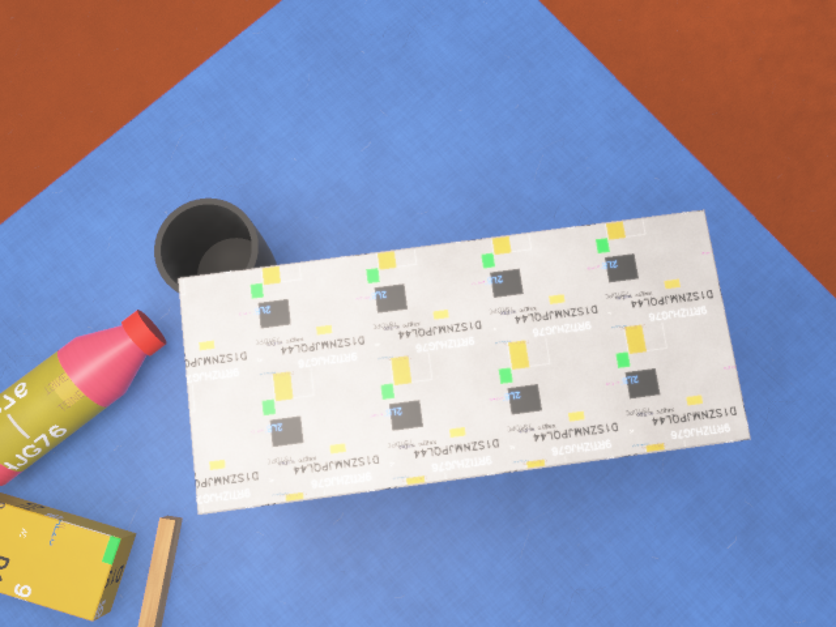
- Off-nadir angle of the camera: 9°
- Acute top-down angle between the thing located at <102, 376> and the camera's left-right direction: 39°
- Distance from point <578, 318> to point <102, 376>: 12.4 inches
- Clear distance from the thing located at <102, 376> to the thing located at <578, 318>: 2.3 inches
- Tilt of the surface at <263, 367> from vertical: 90°
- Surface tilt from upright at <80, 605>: 90°
